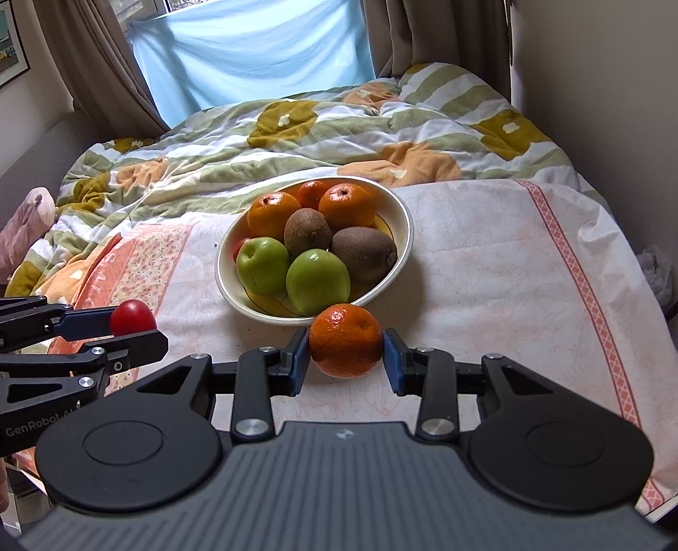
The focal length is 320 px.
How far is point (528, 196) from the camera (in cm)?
32.9
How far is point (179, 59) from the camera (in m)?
1.229
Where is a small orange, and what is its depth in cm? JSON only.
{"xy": [344, 339], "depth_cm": 12.9}
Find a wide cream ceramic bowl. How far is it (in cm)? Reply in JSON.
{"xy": [394, 221], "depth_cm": 32.5}
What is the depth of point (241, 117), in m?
1.077
